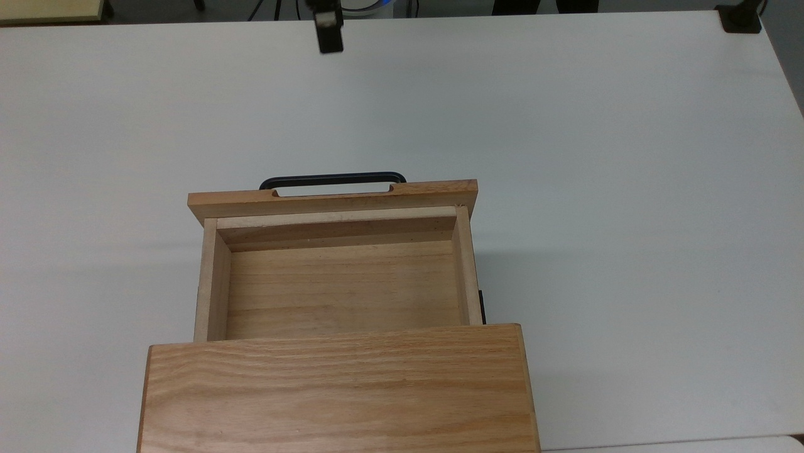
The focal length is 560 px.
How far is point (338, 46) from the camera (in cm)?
50.0
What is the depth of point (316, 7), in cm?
46.2
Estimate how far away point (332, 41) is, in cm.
49.0
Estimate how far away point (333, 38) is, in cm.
48.9
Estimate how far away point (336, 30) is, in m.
0.493
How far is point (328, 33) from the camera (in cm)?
48.7
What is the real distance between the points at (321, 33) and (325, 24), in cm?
0.9
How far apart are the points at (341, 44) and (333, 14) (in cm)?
2.6
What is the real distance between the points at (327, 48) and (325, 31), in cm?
1.5
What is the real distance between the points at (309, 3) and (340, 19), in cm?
12.6
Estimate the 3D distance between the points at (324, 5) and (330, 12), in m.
0.017
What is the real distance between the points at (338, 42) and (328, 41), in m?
0.010
